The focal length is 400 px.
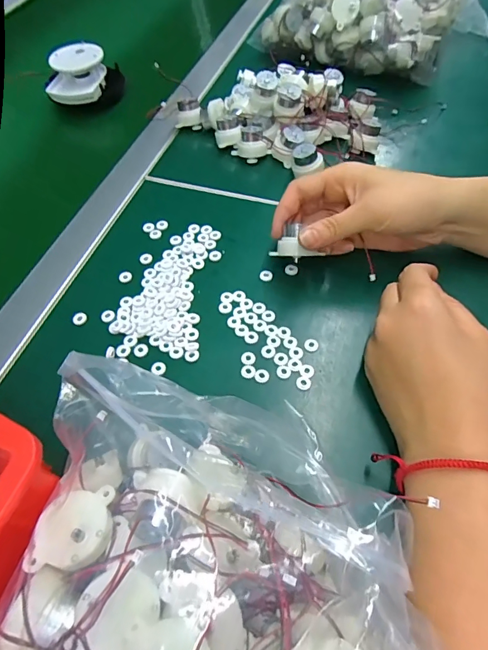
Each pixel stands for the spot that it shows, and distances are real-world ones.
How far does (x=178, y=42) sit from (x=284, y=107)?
105.5cm

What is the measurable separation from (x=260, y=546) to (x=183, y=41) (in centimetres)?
144.4

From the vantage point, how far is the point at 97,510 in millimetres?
188

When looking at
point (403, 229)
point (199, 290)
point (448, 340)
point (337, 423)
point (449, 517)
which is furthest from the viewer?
point (199, 290)

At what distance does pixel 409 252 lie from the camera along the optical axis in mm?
342

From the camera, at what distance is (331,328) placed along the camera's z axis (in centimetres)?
31.8

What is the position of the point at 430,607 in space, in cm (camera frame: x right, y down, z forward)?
(8.2, 12.4, 17.7)

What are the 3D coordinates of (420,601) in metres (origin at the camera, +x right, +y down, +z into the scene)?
(0.078, 0.122, 0.178)

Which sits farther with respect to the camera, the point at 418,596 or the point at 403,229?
the point at 403,229

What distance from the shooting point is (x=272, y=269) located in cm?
35.2

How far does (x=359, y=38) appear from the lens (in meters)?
0.474

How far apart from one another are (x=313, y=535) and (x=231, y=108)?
1.451 ft

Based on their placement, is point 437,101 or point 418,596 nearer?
point 418,596

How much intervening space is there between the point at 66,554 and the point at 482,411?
0.219m

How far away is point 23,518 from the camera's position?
0.207 m

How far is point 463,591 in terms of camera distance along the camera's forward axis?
0.178m

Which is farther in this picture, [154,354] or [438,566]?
[154,354]

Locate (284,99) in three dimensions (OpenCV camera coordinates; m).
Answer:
(0.041, -0.230, 0.412)

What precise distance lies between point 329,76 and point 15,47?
2.946 feet

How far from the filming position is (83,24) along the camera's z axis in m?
1.031

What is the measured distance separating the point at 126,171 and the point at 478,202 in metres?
0.352

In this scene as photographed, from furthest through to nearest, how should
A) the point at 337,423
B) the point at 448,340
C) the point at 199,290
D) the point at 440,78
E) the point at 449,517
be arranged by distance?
the point at 440,78, the point at 199,290, the point at 337,423, the point at 448,340, the point at 449,517

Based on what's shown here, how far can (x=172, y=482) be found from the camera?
0.606 ft
